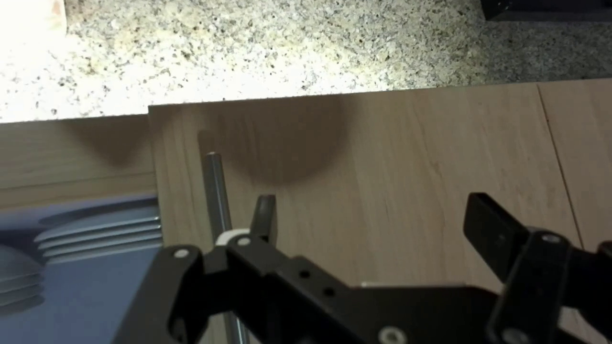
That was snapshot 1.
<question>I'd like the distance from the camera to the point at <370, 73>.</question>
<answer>around 86 cm</answer>
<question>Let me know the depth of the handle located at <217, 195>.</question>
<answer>around 26 cm</answer>
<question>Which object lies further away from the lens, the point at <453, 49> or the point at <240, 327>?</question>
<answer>the point at <453, 49></answer>
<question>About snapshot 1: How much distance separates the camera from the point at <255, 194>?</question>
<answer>around 29 cm</answer>
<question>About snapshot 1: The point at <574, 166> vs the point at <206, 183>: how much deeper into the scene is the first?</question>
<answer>around 11 cm</answer>
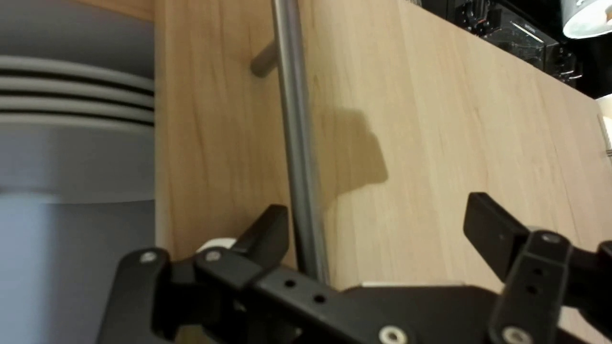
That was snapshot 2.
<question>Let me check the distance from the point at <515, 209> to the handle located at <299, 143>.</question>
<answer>around 25 cm</answer>
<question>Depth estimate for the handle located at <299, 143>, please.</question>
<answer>around 13 cm</answer>
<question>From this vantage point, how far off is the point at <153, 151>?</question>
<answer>around 21 cm</answer>
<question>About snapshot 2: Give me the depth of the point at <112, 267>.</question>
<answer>around 35 cm</answer>
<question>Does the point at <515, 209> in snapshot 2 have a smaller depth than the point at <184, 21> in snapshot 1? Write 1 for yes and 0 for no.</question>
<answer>1</answer>
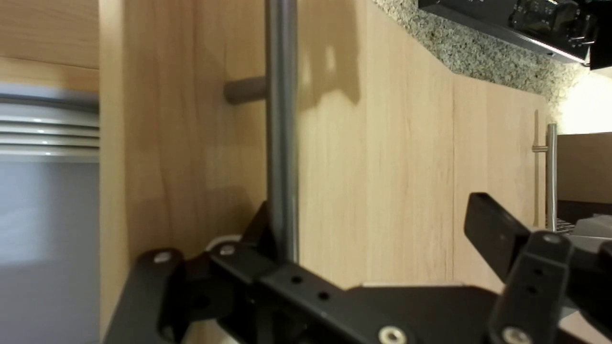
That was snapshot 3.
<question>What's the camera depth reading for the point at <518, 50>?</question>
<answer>around 109 cm</answer>
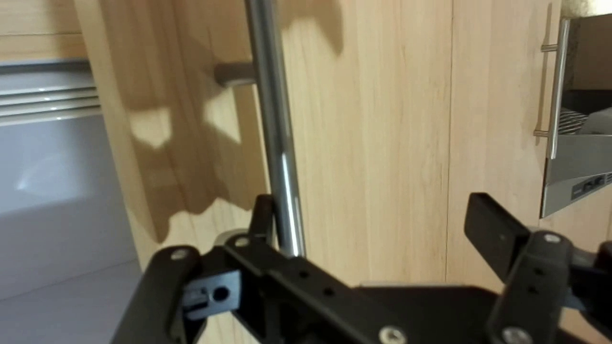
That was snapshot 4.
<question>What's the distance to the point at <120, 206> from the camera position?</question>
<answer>around 52 cm</answer>
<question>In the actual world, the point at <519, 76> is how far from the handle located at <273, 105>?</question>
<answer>around 49 cm</answer>
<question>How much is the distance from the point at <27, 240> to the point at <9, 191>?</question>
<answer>around 7 cm</answer>
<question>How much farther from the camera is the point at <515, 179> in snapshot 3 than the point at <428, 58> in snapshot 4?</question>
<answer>11 cm</answer>
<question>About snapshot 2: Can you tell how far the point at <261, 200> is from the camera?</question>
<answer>around 16 cm</answer>
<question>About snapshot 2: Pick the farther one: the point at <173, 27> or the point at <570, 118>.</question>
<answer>the point at <570, 118></answer>
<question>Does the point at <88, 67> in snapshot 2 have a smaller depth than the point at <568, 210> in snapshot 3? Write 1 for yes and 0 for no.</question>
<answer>1</answer>
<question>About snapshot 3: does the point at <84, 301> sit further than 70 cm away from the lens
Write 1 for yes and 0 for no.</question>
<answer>0</answer>
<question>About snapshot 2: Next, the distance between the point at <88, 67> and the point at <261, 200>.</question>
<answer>around 10 cm</answer>
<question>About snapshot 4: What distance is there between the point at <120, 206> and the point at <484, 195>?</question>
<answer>around 52 cm</answer>
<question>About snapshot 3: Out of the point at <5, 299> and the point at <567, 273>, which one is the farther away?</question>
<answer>the point at <5, 299></answer>
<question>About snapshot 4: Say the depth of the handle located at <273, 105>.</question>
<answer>around 14 cm</answer>
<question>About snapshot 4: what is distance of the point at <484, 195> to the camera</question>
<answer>around 15 cm</answer>
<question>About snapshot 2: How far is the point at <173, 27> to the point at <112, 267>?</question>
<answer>around 29 cm</answer>
